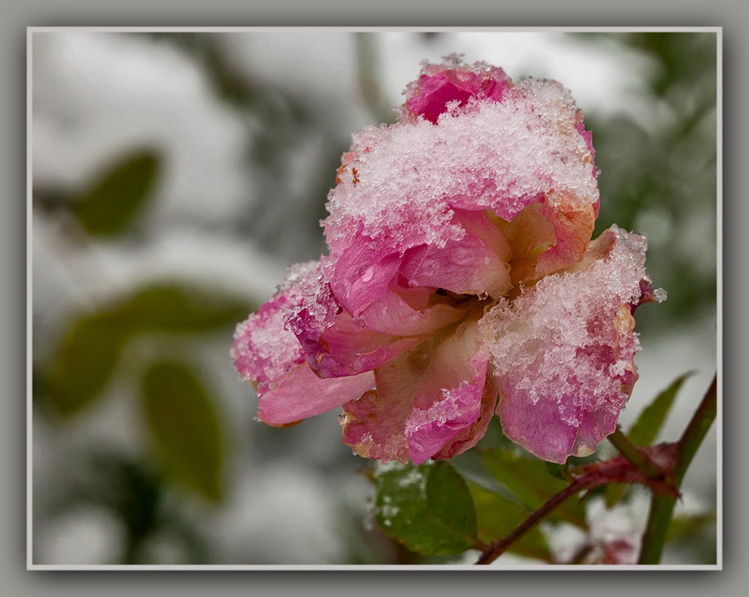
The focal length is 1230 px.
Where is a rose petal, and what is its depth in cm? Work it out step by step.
Pixel: (568, 352)
Endpoints: (529, 449), (619, 229)
Size in the image = √((619 - 529)² + (449 - 229)²) = 238 px
Physical size ≈ 3.5 cm
Distance = focal length × physical size / size in the image = 1230 × 3.5 / 238 = 18.1 cm
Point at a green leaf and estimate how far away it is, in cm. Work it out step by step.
Pixel: (184, 426)
Endpoints: (159, 362), (213, 500)
Size in the image = √((213 - 159)² + (500 - 362)²) = 148 px
Physical size ≈ 3.6 cm
Distance = focal length × physical size / size in the image = 1230 × 3.6 / 148 = 29.9 cm
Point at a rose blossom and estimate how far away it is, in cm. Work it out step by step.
Pixel: (460, 281)
Endpoints: (346, 443), (580, 114)
Size in the image = √((580 - 346)² + (443 - 114)²) = 404 px
Physical size ≈ 6.0 cm
Distance = focal length × physical size / size in the image = 1230 × 6.0 / 404 = 18.3 cm
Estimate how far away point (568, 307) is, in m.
0.18
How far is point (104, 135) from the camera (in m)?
0.31
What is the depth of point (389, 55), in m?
0.30
